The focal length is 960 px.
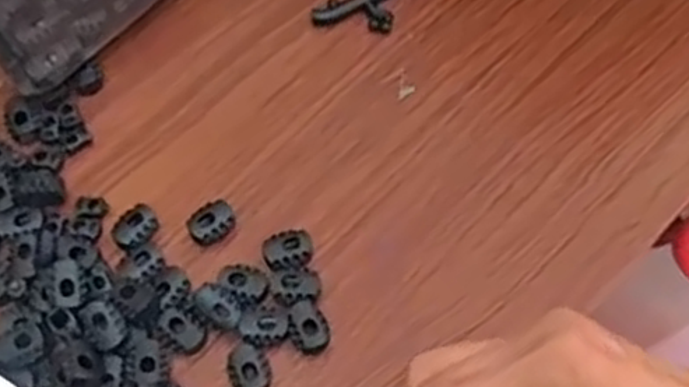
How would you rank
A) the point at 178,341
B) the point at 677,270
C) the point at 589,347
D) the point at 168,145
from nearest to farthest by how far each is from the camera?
the point at 589,347, the point at 178,341, the point at 168,145, the point at 677,270

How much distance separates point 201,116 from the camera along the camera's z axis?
0.471 metres

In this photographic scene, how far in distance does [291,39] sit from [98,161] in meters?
0.114

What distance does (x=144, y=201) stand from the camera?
44.7 cm

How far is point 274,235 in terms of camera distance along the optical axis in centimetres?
43.1

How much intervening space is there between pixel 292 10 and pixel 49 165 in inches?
5.69

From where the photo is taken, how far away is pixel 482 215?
445mm

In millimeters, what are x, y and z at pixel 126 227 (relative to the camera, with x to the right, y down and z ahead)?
(-99, 15, 432)

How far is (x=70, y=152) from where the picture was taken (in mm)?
457

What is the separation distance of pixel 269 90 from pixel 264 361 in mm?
143

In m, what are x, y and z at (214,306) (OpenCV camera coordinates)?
(-0.056, 0.049, 0.408)

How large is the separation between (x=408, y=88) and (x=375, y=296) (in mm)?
112

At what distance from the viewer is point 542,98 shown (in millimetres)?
477

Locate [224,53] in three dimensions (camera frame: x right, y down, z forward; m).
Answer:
(-0.061, -0.070, 0.488)

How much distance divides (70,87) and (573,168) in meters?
0.245

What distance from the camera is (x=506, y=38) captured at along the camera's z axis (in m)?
0.493

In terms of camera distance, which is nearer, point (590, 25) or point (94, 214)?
point (94, 214)

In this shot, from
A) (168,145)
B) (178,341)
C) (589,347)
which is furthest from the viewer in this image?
(168,145)

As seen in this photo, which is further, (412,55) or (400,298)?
(412,55)

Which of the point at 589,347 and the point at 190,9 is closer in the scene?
the point at 589,347

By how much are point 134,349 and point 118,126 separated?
120mm

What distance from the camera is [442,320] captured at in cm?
42.3

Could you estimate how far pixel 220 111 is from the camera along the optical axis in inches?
18.61
